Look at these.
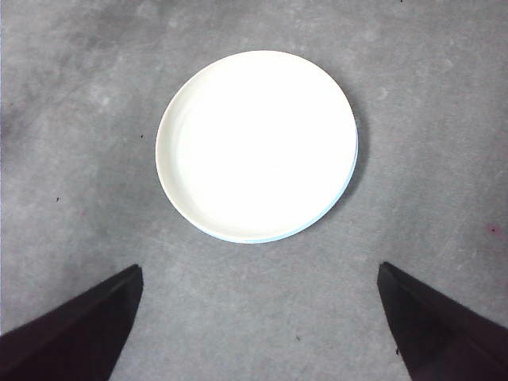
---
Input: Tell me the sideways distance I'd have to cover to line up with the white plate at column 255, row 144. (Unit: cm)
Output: left 0.5
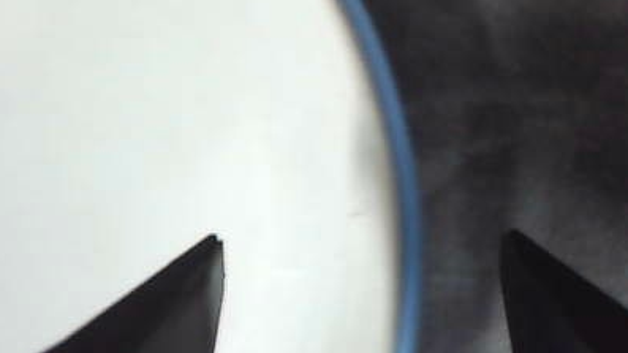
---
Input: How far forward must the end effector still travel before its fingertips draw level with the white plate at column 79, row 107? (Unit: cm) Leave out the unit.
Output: 6.6
